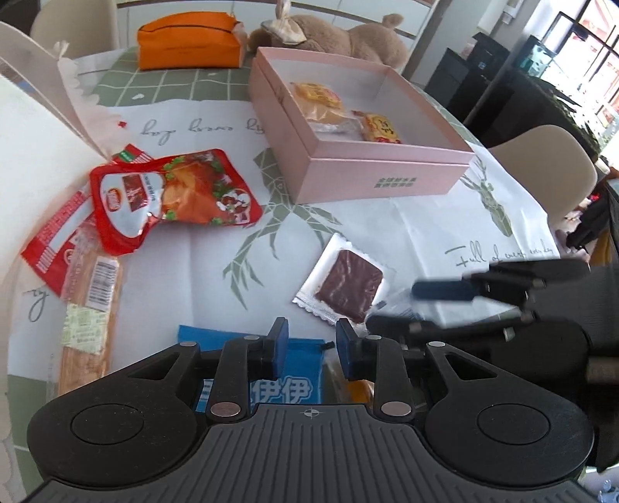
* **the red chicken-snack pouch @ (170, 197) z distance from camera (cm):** 18.4
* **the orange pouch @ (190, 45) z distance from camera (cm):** 28.7
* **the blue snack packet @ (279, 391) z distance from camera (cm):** 14.9
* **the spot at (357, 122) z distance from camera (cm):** 31.0
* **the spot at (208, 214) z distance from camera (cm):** 19.6
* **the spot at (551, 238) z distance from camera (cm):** 37.1
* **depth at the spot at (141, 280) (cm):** 17.1
